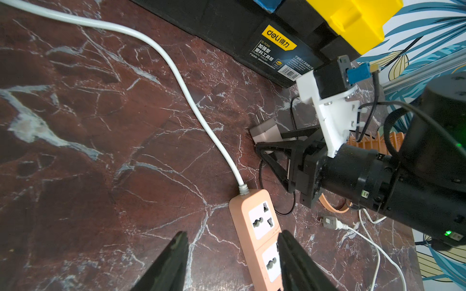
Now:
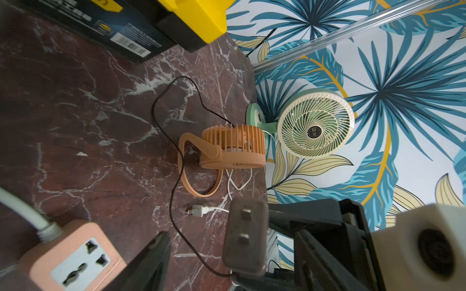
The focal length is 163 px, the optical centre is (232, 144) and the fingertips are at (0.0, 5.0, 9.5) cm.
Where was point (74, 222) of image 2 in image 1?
[252, 189]
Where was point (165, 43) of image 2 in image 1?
[316, 65]
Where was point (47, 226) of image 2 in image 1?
[243, 184]
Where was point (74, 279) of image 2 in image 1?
[257, 225]
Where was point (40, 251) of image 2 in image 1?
[241, 198]
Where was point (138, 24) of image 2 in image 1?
[302, 55]
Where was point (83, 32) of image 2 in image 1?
[264, 70]
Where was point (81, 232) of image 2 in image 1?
[260, 194]
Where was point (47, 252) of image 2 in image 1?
[248, 198]
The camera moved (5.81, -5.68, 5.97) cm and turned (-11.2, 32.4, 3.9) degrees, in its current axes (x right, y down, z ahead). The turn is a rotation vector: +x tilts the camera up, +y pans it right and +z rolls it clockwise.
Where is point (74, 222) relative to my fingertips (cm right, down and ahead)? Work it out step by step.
Match in image 1: (252, 189)
Lens distortion: small
Without the rotation = (252, 189) rotated by (11.2, -32.4, -3.9) degrees = (158, 160)
Disparity in x = 158 - 74 = 84 px
Pixels from centre = 158 - 232 = -74 px
Depth = (focal length · move right - pixels from centre · move ahead) / disparity = (163 · 5.81 - (-74) · 5.97) / 84 = (947.03 - (-441.78)) / 84 = 1388.81 / 84 = 16.5 cm
Right of the camera ≈ -16.0 cm
Down from the camera ≈ 7.4 cm
Offset = (right, down, depth) - fingertips = (-16.0, 7.4, 16.5) - (0.0, 5.0, 9.5) = (-16.0, 2.4, 7.0) cm
Is that point where the fingertips would close? no
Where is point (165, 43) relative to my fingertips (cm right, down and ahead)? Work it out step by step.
Match in image 1: (316, 65)
Lens distortion: small
Without the rotation = (316, 65) rotated by (11.2, -32.4, -3.9) degrees = (214, 30)
Disparity in x = 214 - 165 = 49 px
Pixels from centre = 214 - 232 = -18 px
Depth = (focal length · move right - pixels from centre · move ahead) / disparity = (163 · 5.81 - (-18) · 5.97) / 49 = (947.03 - (-107.46)) / 49 = 1054.49 / 49 = 21.5 cm
Right of the camera ≈ -8.8 cm
Down from the camera ≈ -12.6 cm
Offset = (right, down, depth) - fingertips = (-8.8, -12.6, 21.5) - (0.0, 5.0, 9.5) = (-8.8, -17.6, 12.0) cm
Is that point where the fingertips would close? no
